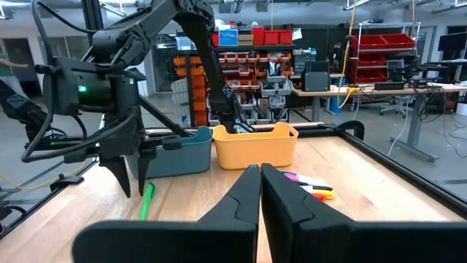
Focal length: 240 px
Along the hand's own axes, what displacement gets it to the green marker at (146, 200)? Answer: left by 0.178 m, down by 0.220 m and forward by 0.273 m
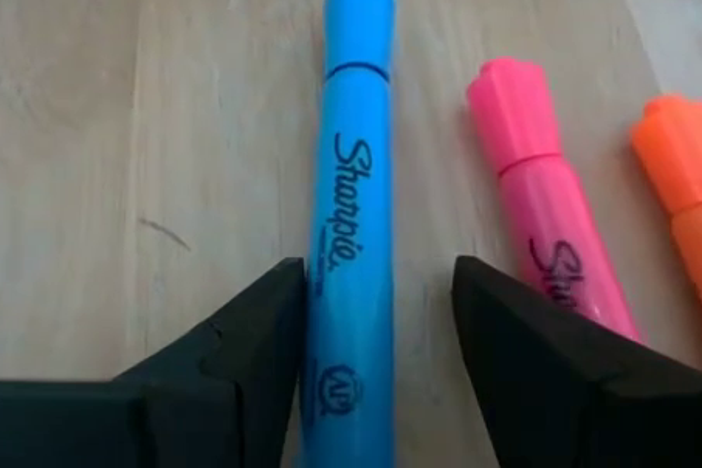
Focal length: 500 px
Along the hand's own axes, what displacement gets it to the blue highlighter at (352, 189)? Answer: left by 0.005 m, up by 0.022 m and back by 0.005 m
